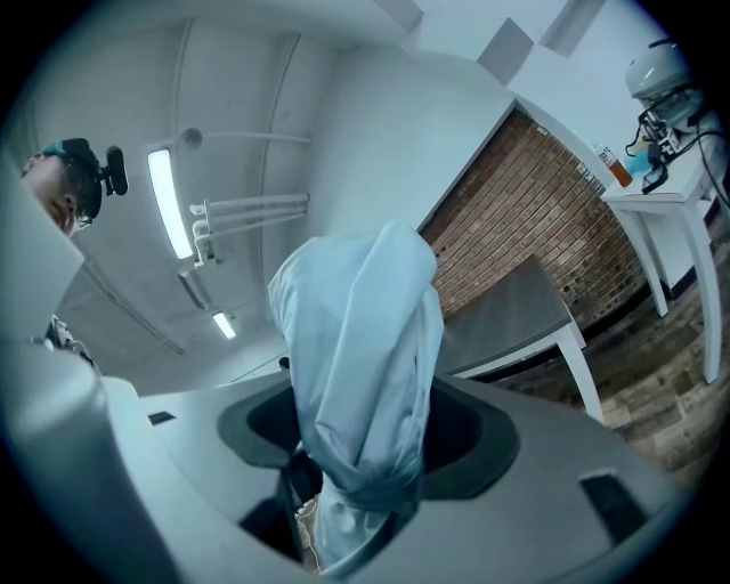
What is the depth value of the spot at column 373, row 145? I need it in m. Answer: 1.185 m
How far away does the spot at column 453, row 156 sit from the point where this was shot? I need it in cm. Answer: 85.4 cm
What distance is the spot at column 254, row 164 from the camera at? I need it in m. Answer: 1.650 m
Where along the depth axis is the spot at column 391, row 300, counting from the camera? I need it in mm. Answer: 71 mm
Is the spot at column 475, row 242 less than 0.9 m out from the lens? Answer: nope
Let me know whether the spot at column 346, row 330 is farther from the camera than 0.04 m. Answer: yep
